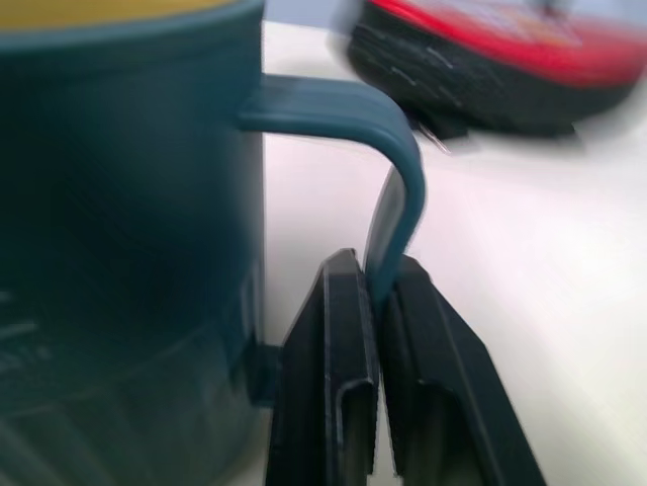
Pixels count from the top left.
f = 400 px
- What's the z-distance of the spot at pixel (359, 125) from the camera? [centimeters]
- 6.0 cm
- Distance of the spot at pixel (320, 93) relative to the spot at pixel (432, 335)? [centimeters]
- 4.3 cm
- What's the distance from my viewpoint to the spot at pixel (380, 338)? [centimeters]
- 7.0 cm
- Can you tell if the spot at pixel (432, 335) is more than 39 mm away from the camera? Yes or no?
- yes
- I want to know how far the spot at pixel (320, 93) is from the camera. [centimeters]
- 6.6 cm
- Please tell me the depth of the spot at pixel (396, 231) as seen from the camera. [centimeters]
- 6.7 cm
